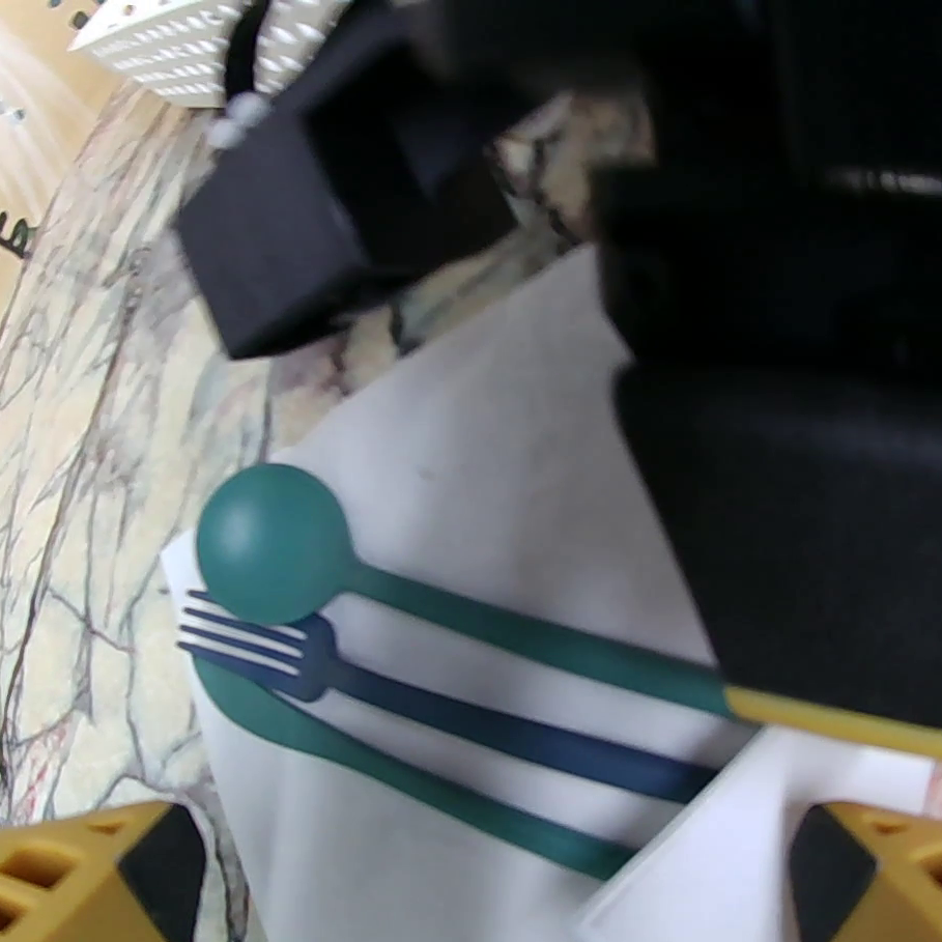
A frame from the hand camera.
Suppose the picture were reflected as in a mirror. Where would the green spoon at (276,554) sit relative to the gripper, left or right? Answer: right
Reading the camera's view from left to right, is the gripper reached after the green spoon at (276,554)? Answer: yes
